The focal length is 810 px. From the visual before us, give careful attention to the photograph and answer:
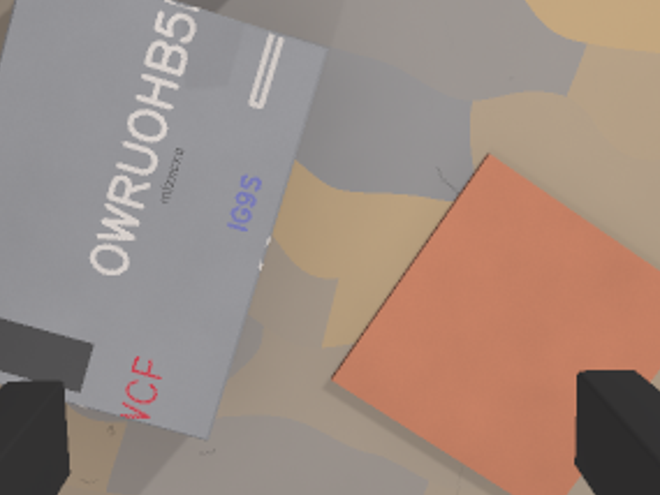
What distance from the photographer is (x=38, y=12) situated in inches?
7.83

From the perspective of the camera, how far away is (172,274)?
0.706ft

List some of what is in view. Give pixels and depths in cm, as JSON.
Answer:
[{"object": "box", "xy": [121, 197], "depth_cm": 21.0}, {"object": "tile", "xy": [512, 331], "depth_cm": 24.9}]

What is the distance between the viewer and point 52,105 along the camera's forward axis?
0.204 metres

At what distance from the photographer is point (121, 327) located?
217 mm
